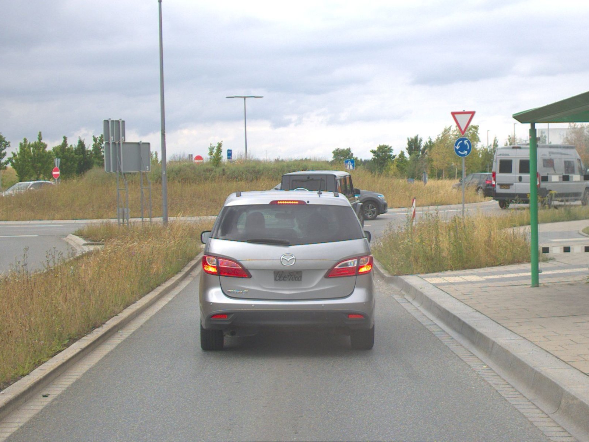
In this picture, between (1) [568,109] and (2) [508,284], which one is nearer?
(1) [568,109]

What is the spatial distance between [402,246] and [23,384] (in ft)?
53.9

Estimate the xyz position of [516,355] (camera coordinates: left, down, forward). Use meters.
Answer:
(-1.96, 1.18, 11.12)

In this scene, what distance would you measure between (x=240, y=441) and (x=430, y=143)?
98.4 feet

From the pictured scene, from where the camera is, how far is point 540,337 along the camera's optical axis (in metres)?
12.1

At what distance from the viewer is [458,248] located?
2310cm

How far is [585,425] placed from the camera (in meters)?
8.24

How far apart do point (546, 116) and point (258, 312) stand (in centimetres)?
626

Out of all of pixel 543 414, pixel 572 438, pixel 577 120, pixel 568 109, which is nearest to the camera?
pixel 572 438

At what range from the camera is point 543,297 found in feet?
53.3

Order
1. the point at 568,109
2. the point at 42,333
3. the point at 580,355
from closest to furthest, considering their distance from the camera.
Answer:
the point at 580,355
the point at 42,333
the point at 568,109

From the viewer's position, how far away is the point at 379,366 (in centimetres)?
1155

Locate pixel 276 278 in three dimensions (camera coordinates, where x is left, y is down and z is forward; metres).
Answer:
(0.17, 0.54, 11.87)

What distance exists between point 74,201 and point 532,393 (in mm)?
43619

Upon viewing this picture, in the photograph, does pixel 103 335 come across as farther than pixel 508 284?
No

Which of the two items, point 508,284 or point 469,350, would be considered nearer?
point 469,350

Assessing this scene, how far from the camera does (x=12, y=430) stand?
8.35m

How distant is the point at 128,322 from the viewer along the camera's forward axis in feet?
48.2

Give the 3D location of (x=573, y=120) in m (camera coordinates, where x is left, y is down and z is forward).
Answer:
(-3.87, -1.38, 17.42)

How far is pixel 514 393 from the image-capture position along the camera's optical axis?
9.93 m

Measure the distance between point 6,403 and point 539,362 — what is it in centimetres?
433

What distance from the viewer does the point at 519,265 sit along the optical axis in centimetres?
2252

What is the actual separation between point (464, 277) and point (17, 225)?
28.2 metres
